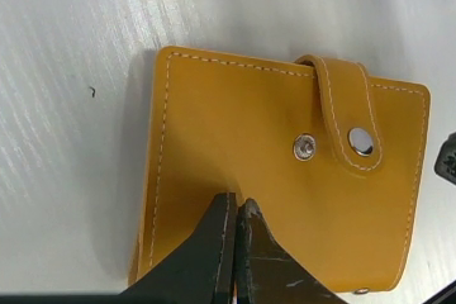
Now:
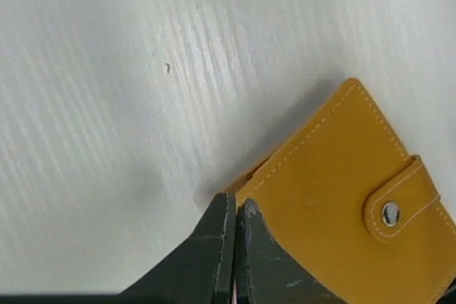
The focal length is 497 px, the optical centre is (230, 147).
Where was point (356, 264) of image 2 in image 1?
hidden
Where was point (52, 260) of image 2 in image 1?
out of view
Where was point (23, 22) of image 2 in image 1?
out of view
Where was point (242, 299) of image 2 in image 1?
on the gripper
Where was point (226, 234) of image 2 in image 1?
on the gripper
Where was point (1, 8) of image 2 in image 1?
out of view
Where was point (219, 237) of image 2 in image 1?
on the gripper
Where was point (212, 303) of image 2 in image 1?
on the gripper
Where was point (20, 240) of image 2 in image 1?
out of view
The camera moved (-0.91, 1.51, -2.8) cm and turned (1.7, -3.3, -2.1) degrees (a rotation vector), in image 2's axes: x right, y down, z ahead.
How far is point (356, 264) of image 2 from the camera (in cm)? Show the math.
Match in image 1: hidden, so can't triangulate
Estimated depth ≈ 19.8 cm
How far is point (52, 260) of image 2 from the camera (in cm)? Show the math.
Match in image 1: out of view, so can't triangulate
Estimated depth ≈ 16.6 cm
